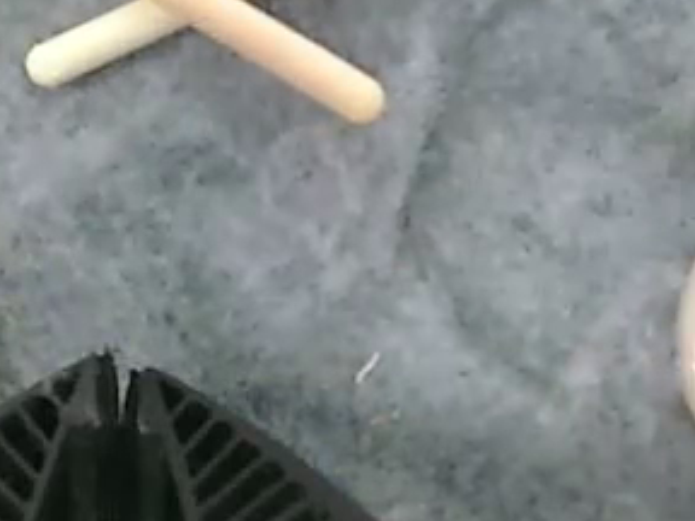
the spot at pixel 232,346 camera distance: 5 inches.
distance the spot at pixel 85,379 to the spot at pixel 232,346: 1 inch.
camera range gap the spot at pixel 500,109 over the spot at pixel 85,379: 1 inch.
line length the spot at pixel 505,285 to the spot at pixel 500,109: 1 inch.
